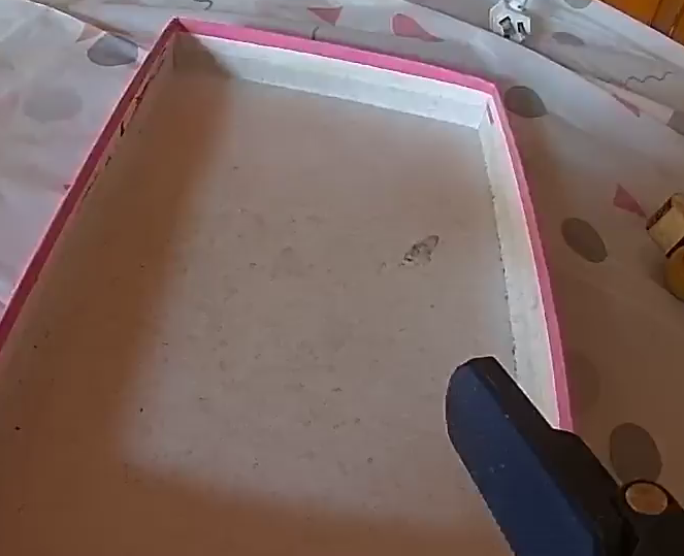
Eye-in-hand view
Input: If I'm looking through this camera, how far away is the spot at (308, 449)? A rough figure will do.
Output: Relative to the camera, the spot at (308, 449) sits at a depth of 206 mm.
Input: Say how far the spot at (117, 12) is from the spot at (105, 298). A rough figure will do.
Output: The 3D distance between the spot at (117, 12) and the spot at (105, 298) comes to 227 mm.
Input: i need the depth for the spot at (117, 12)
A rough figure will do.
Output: From the lens, the spot at (117, 12) is about 356 mm away.
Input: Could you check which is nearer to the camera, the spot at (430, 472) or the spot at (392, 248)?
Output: Between the spot at (430, 472) and the spot at (392, 248), the lens is nearest to the spot at (430, 472).
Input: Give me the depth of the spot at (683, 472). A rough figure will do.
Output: The spot at (683, 472) appears at a camera distance of 239 mm.
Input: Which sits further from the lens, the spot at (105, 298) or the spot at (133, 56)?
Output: Seen from the camera, of the spot at (133, 56) and the spot at (105, 298) the further one is the spot at (133, 56).
